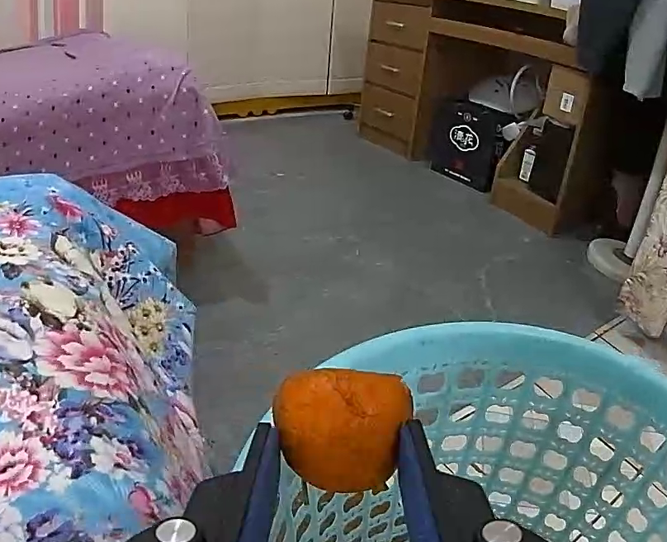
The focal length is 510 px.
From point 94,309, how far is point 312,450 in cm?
21.6

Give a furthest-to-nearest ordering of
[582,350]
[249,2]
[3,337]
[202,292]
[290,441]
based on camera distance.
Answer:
[249,2]
[202,292]
[582,350]
[3,337]
[290,441]

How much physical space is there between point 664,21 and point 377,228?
3.352ft

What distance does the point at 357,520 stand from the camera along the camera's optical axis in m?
0.28

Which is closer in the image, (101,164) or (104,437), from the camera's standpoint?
(104,437)

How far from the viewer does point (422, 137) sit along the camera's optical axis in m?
2.04

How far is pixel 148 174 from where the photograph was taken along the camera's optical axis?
98.2 centimetres

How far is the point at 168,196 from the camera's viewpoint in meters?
1.03

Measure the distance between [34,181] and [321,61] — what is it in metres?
2.44

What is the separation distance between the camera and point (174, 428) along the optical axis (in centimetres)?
27.6

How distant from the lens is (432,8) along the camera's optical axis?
1.76 m

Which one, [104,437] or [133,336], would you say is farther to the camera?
[133,336]

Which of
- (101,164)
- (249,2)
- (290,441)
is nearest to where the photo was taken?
(290,441)

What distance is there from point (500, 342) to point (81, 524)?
213 millimetres

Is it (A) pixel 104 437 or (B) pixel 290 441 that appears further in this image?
(A) pixel 104 437

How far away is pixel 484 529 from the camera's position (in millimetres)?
72

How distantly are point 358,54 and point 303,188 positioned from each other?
1.35 metres

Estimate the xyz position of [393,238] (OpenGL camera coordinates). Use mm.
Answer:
(171, 93, -1460)

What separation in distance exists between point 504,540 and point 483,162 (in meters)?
1.89

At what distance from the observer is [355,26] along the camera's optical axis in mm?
2588

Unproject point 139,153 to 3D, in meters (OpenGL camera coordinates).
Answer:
(-0.385, 0.240, -0.955)

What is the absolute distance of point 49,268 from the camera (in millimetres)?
291

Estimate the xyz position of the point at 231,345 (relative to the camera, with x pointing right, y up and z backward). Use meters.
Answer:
(-0.206, -0.148, -1.010)
